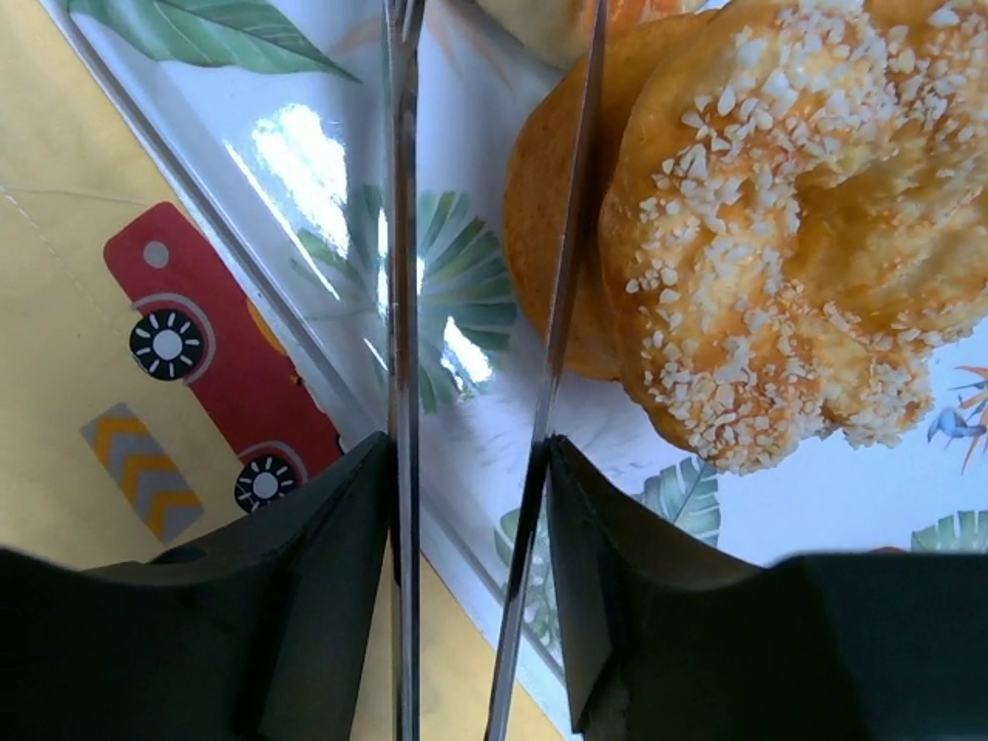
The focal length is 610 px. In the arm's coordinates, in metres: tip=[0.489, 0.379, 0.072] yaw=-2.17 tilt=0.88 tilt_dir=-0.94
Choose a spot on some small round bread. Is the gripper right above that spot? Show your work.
Small round bread: pixel (831, 88)
Going straight down, the gripper lands at: (422, 422)
Offset right in the picture ≈ 0.045 m
Offset up in the picture ≈ 0.072 m
Picture right, in the arm's axes = (cos(yaw), sin(yaw)) = (cos(-2.17), sin(-2.17)) = (-0.564, -0.826)
Picture up, in the arm's axes = (-sin(yaw), cos(yaw)) = (0.826, -0.564)
Move = offset right × picture right + offset up × picture up = 0.045 × (-0.564, -0.826) + 0.072 × (0.826, -0.564) = (0.034, -0.078) m
New position = tip + move = (0.489, 0.379) + (0.034, -0.078) = (0.523, 0.301) m
Distance to move = √(0.034² + (-0.078)²) = 0.085 m
Lined up (within 0.02 m)? 0.085 ≥ 0.02, so no
